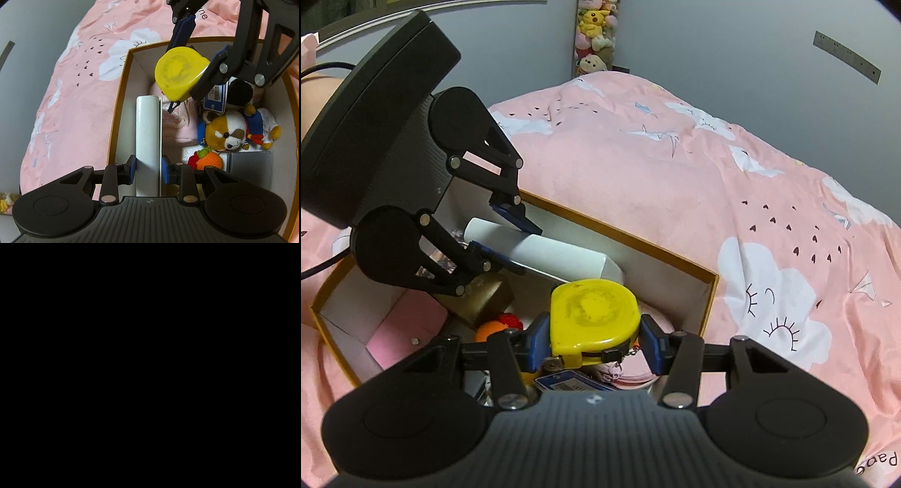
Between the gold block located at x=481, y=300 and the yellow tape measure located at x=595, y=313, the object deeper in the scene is the gold block.
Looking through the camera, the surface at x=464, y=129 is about 13.3 cm away.
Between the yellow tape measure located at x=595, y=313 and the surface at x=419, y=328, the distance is 22.3 cm.
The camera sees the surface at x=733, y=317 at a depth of 27.1 cm.
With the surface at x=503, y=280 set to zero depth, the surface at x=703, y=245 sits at 6.0 cm.
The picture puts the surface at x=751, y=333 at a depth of 27.0 cm.
